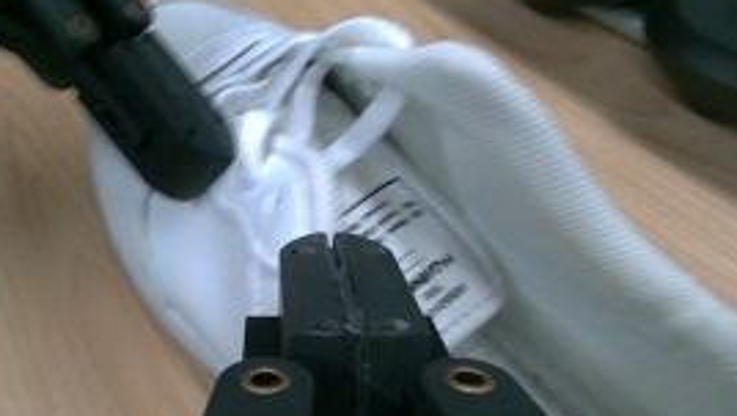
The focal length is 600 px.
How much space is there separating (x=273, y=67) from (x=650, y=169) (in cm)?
14.8

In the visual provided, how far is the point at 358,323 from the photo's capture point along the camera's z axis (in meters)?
0.082

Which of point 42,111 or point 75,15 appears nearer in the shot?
point 75,15

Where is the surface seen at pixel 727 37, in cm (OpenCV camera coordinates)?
(11.7, -5.6, 22.1)

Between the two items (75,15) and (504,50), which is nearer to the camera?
(75,15)

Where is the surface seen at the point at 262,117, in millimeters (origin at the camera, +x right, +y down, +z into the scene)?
(-29, -24, 159)

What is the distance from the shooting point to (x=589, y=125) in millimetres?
253

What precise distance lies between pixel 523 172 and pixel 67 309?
182mm

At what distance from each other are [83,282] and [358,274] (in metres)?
0.175

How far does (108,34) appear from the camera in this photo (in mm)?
152

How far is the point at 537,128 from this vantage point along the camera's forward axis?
121mm

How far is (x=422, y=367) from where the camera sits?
79 mm

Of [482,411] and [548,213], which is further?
[548,213]

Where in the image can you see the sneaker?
(584, 296)

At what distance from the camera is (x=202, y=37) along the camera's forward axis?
0.173 metres

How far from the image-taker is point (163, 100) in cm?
14.5

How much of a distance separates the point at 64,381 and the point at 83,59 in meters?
0.122

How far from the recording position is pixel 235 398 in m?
0.065
